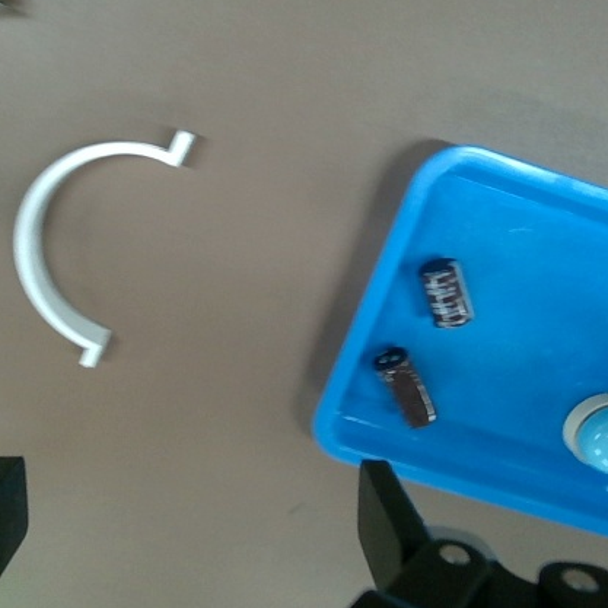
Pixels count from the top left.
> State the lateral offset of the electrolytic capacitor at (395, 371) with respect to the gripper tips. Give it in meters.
0.139 right
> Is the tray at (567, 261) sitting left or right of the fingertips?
right
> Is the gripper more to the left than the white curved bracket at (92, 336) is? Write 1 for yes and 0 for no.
0
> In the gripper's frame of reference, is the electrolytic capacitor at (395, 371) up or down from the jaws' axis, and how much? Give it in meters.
0.034 down
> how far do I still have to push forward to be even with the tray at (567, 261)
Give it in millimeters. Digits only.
271
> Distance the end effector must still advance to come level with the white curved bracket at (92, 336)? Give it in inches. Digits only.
11.0
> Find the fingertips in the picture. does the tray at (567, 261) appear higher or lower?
higher
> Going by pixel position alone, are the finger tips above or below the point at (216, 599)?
above
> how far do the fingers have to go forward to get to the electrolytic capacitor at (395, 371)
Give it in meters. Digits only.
0.267
